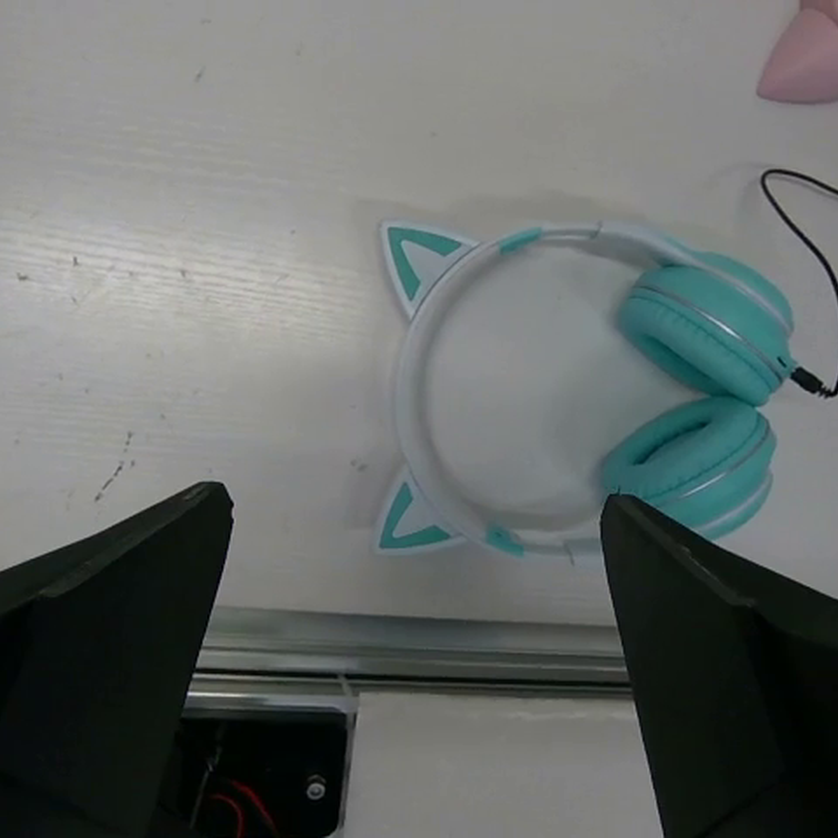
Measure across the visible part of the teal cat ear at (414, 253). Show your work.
True size: about 3.8 cm
Edge pixels: (382, 224), (439, 276)
Size in the image = sqrt((439 - 382)^2 + (276 - 224)^2) = 77 px
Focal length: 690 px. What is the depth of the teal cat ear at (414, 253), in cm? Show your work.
Depth = focal length * true size / size in the image = 690 * 3.8 / 77 = 34.1 cm
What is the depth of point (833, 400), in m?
0.416
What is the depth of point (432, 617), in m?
0.387
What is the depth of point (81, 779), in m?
0.090
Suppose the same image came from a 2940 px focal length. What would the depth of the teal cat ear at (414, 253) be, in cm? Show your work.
Depth = focal length * true size / size in the image = 2940 * 3.8 / 77 = 145.1 cm
